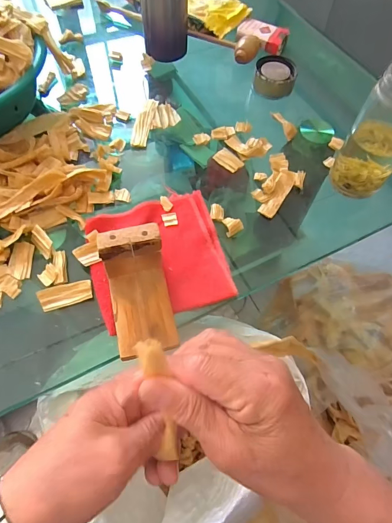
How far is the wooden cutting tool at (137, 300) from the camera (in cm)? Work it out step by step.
Edges: (109, 231), (134, 357)
Actual span across the view ≈ 12.7 cm
Span in the image = sqrt((134 - 109)^2 + (357 - 231)^2) = 128 px
Focal length ≈ 340 px
Distance from the camera = focal length * actual span / span in the image = 340 * 12.7 / 128 = 33.7 cm
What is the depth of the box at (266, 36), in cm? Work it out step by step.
Edges: (236, 29), (285, 43)
Actual span across the view ≈ 9.2 cm
Span in the image = sqrt((285 - 236)^2 + (43 - 29)^2) = 51 px
Distance from the camera = focal length * actual span / span in the image = 340 * 9.2 / 51 = 61.3 cm
